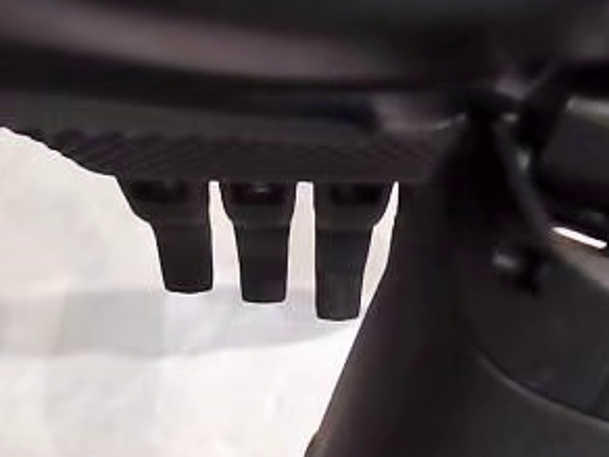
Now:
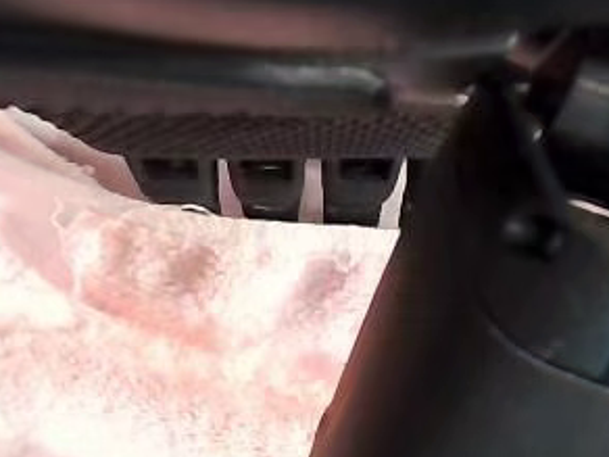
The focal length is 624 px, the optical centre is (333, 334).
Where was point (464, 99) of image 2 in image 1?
on the gripper
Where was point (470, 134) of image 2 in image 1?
on the gripper
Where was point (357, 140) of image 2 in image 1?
on the gripper
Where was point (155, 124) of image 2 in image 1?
on the gripper
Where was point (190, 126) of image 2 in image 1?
on the gripper
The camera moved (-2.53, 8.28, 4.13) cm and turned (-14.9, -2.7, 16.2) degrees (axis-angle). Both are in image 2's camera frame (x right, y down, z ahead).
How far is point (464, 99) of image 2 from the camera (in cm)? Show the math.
Match in image 1: it moves with the camera, so can't triangulate
Depth by eye ≈ 5.8 cm
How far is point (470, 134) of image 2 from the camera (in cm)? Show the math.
Match in image 1: it moves with the camera, so can't triangulate
Depth by eye ≈ 7.1 cm
